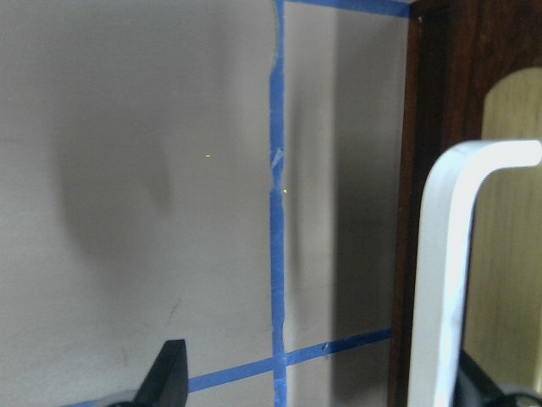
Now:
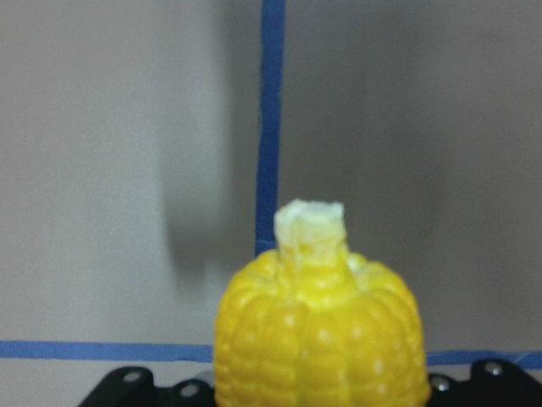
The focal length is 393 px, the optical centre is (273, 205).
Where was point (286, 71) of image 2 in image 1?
out of view
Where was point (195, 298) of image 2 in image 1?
out of view
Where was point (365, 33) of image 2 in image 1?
out of view
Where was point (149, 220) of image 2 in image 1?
out of view
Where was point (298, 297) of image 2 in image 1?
out of view
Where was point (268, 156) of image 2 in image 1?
out of view
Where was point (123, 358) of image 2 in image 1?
out of view
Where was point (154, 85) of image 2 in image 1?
out of view
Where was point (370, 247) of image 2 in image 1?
out of view
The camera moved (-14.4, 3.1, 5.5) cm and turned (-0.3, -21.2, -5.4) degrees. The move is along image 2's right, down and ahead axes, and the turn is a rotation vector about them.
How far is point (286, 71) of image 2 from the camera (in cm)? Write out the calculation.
Match in image 1: out of view, so can't triangulate
Depth by eye ≈ 17.3 cm
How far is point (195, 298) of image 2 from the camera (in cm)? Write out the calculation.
Match in image 1: out of view, so can't triangulate
Depth by eye ≈ 19.3 cm
